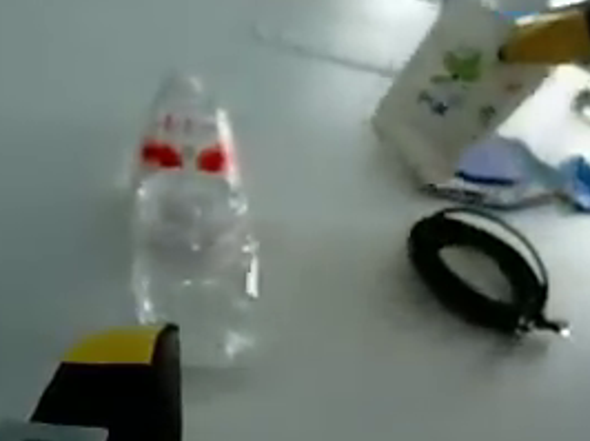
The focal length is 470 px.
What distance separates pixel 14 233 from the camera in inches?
7.96

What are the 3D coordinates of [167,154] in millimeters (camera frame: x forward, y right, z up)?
(205, -58, 27)

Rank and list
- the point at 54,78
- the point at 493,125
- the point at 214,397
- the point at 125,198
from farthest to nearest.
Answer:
the point at 54,78, the point at 125,198, the point at 493,125, the point at 214,397

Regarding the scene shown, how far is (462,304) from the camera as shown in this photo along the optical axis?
10.84 inches

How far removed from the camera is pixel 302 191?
31.8 cm

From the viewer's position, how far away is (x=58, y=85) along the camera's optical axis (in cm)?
29.4

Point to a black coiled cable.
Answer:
[482, 264]

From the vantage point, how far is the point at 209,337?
0.185 metres

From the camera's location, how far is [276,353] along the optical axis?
0.217 m

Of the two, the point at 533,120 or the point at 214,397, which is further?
the point at 533,120

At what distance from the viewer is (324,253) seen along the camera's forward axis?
281 mm

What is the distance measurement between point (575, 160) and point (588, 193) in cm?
4.7

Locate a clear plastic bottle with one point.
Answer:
[189, 224]

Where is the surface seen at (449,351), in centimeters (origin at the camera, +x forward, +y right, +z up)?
(25.2, 8.3, -7.7)

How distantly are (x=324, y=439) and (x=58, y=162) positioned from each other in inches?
7.82

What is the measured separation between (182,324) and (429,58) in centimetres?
17.9

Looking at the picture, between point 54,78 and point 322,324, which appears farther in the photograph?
point 54,78

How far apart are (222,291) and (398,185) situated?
0.737ft

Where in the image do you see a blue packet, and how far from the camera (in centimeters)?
[526, 171], 46.5 centimeters

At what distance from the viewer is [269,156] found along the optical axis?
13.15 inches
